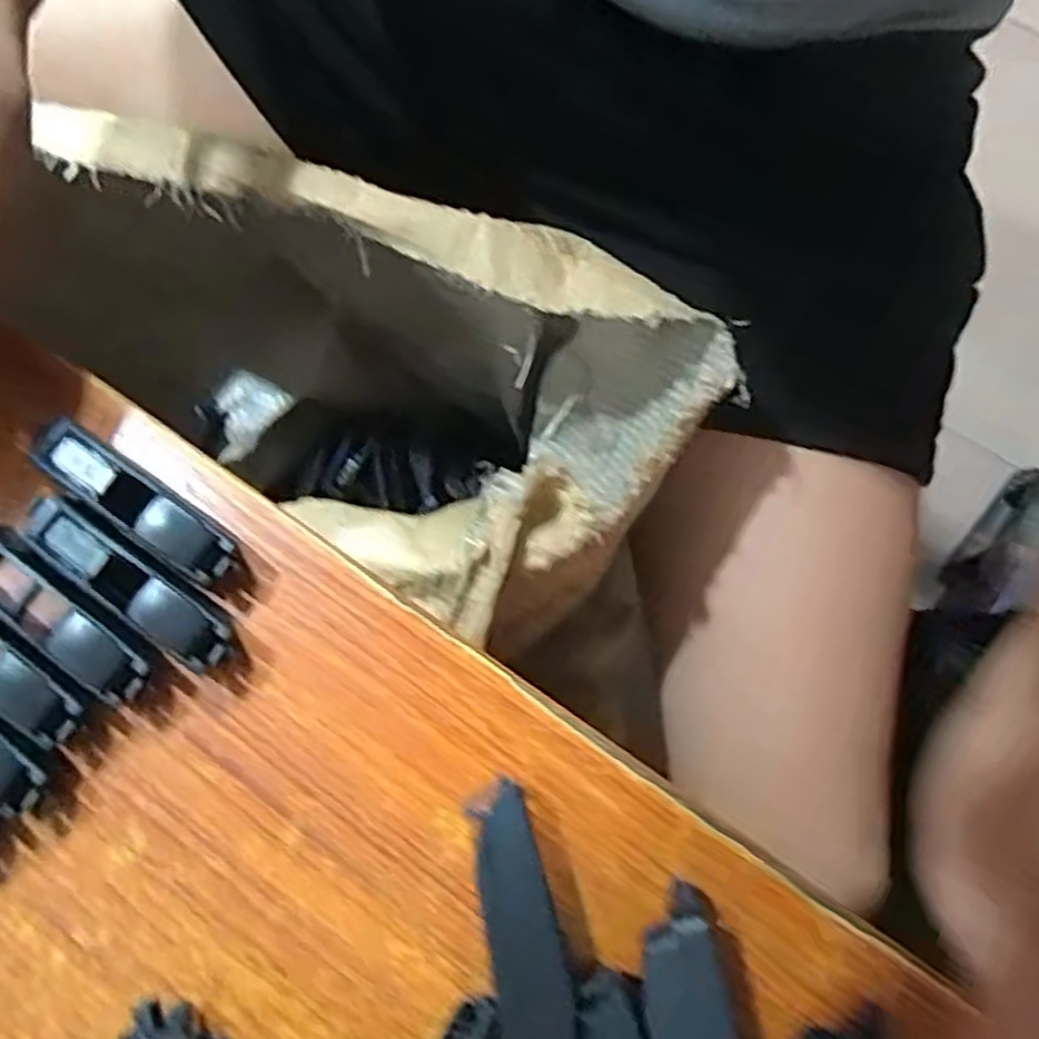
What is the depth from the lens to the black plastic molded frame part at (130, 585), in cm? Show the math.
Edge pixels: (34, 512), (230, 658)
Physical size parallel to the image plane ≈ 6.7 cm
Size in the image = sqrt((230 - 34)^2 + (658 - 512)^2) = 244 px
Focal length ≈ 830 px
Depth = focal length * physical size / size in the image = 830 * 6.7 / 244 = 22.8 cm
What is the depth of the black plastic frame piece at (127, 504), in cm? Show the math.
Edge pixels: (42, 434), (236, 577)
Physical size parallel to the image plane ≈ 6.7 cm
Size in the image = sqrt((236 - 42)^2 + (577 - 434)^2) = 241 px
Depth = focal length * physical size / size in the image = 830 * 6.7 / 241 = 23.1 cm
